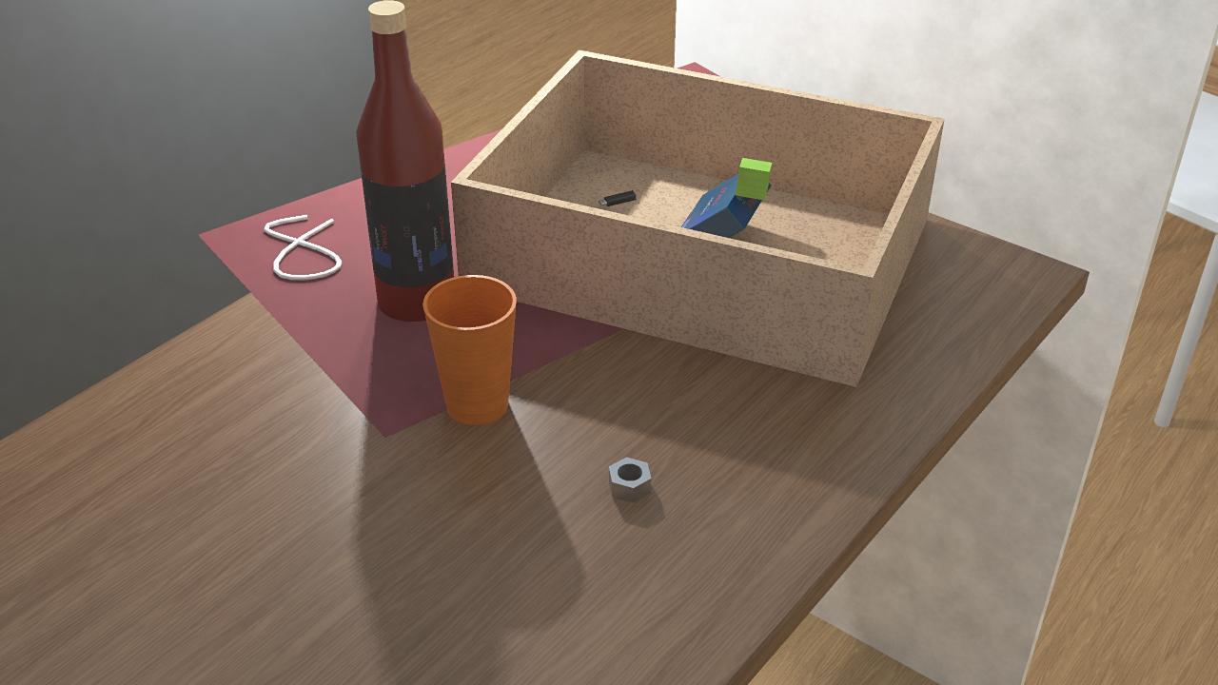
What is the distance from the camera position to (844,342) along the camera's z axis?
119.5 cm

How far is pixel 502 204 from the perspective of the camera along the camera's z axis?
125.6 cm

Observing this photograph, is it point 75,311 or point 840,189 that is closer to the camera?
point 840,189

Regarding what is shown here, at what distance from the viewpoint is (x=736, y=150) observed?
1.47 meters

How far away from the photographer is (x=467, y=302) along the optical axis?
1.17 meters

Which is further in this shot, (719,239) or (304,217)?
(304,217)

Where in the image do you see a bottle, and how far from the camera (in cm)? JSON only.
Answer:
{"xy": [402, 175], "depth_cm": 119.5}

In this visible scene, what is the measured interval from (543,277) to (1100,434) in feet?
5.34

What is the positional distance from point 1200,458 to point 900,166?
55.75 inches

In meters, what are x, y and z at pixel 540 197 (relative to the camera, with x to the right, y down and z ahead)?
(-0.062, -0.133, 1.244)

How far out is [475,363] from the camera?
112.5 centimetres

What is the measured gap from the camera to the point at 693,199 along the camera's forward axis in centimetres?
146.3

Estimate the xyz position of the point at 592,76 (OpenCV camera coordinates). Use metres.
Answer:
(-0.018, -0.291, 1.484)

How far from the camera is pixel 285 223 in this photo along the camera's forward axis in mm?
1427

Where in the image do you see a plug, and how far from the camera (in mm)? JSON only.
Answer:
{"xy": [618, 198], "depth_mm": 1450}

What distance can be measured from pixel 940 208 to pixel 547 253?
24.27 inches

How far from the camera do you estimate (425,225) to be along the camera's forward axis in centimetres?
123.3

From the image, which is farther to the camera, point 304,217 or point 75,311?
point 75,311

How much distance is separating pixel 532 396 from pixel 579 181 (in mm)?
364
